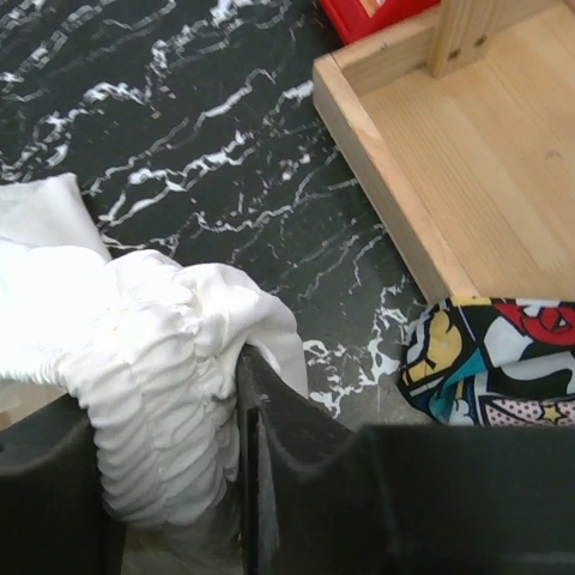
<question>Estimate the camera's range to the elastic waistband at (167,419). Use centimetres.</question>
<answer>The camera is 11 centimetres from the elastic waistband at (167,419).</answer>
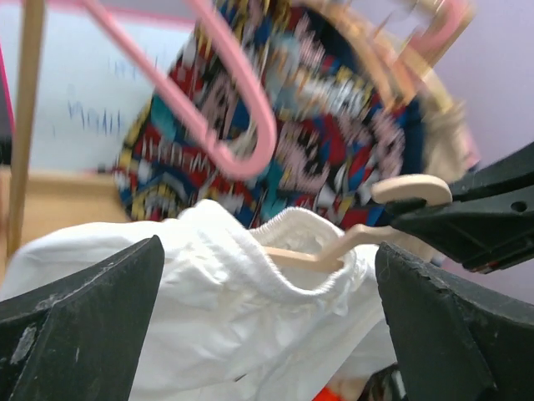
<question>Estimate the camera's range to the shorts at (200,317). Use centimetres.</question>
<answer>The camera is 27 centimetres from the shorts at (200,317).</answer>
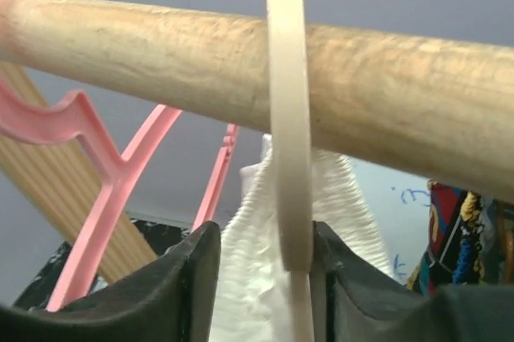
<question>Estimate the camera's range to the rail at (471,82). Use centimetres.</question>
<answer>The camera is 7 centimetres from the rail at (471,82).</answer>
